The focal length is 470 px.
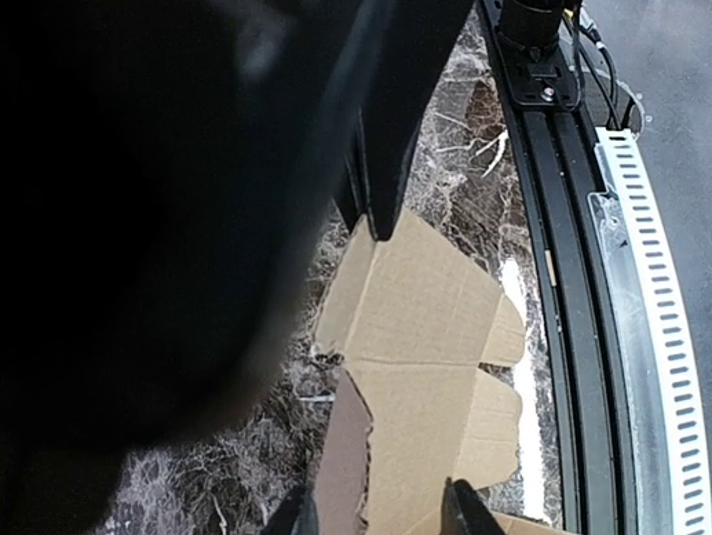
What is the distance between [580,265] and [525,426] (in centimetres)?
13.3

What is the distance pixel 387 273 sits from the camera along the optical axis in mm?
143

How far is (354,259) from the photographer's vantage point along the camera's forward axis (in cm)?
12.6

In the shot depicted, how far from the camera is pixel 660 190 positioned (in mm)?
360

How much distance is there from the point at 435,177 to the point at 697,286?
0.245 m

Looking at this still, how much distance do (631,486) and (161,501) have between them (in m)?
0.341

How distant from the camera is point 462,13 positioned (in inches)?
2.61

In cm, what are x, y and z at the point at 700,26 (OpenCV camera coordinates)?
(44.9, -31.1, 44.5)

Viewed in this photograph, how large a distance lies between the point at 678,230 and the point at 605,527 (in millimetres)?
252

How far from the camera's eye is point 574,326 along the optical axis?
1.071ft

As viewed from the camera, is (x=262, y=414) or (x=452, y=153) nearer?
(x=262, y=414)

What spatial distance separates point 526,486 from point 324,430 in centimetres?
14.5

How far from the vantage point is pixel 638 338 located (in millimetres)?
316

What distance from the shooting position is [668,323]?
317mm

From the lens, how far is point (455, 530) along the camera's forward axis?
3.05 inches

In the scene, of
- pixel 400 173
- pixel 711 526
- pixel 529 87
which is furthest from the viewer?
pixel 529 87

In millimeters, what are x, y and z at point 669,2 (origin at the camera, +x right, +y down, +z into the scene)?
(421, -353, 466)

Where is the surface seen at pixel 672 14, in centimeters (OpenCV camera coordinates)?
(41.0, -32.5, 45.4)

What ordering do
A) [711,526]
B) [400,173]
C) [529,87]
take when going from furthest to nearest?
1. [529,87]
2. [711,526]
3. [400,173]

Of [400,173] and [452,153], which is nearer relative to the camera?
[400,173]

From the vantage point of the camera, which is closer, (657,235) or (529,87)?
(657,235)

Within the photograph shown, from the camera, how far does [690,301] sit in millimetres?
320

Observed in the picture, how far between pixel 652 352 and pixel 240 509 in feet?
1.065
